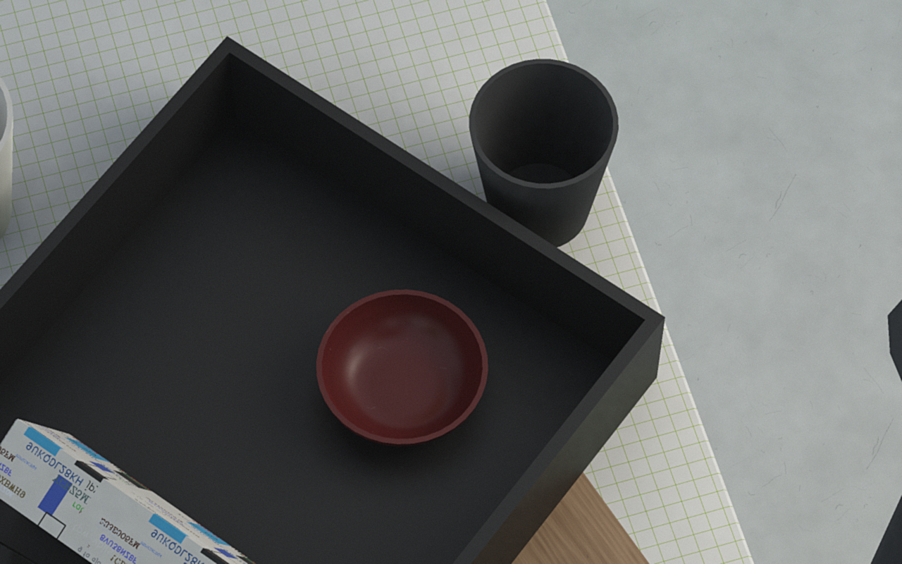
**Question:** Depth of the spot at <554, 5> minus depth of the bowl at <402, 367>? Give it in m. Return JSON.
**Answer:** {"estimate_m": 1.08}

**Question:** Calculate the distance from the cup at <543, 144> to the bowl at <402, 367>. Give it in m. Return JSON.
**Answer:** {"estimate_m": 0.16}

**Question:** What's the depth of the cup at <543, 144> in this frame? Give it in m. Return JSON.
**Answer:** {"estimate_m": 1.90}

